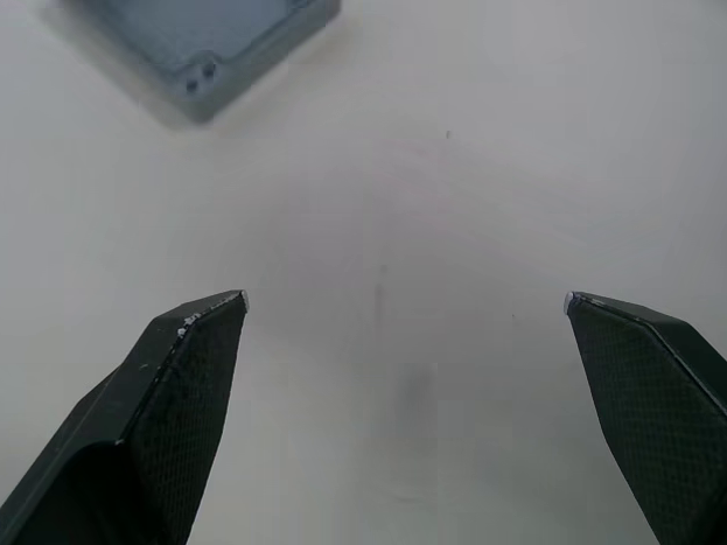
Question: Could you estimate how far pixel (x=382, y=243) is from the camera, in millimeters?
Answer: 158 millimeters

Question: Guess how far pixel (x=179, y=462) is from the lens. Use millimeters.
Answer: 66 millimeters

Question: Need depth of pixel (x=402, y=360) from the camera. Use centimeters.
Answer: 14.5 centimeters

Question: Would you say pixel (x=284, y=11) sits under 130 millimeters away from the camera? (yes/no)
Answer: no

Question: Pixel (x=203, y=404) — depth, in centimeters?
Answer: 7.5 centimeters

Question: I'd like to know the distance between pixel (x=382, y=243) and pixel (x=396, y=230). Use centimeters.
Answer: 0.7 centimeters

